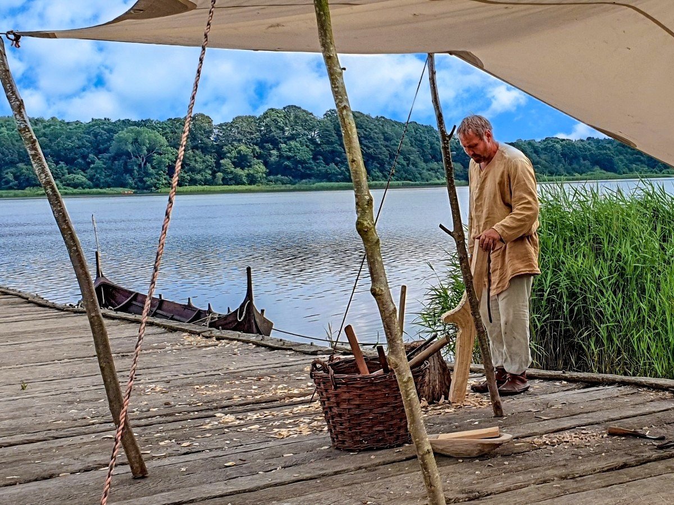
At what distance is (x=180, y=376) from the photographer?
471 cm

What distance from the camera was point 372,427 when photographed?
121 inches

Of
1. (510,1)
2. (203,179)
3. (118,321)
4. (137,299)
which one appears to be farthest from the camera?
(203,179)

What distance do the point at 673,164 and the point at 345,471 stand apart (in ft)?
6.95

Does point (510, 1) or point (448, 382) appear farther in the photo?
point (448, 382)

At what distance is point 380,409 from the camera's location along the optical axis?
3043 millimetres

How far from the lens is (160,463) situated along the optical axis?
3047 millimetres

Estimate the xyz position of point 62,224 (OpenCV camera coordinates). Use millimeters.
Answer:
(-1028, -104, 2684)

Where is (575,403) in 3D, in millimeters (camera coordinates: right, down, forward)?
(1229, 780, 3691)

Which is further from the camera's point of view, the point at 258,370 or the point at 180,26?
the point at 258,370

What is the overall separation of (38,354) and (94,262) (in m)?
28.4

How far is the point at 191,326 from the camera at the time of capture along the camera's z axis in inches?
255

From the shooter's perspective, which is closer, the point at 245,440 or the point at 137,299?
the point at 245,440

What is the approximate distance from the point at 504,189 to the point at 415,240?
2431 cm

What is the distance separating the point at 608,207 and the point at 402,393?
5.12 metres

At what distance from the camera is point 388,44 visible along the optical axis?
3.14 metres

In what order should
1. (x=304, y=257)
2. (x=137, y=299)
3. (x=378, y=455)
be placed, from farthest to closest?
(x=304, y=257), (x=137, y=299), (x=378, y=455)

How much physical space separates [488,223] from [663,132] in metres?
0.98

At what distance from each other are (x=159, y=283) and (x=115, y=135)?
755 inches

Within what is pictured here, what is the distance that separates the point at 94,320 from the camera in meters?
2.77

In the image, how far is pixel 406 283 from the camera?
16.1 metres

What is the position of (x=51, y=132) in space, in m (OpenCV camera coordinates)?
(-14.77, -6.20, 37.03)

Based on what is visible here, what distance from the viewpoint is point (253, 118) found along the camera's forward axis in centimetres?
4616
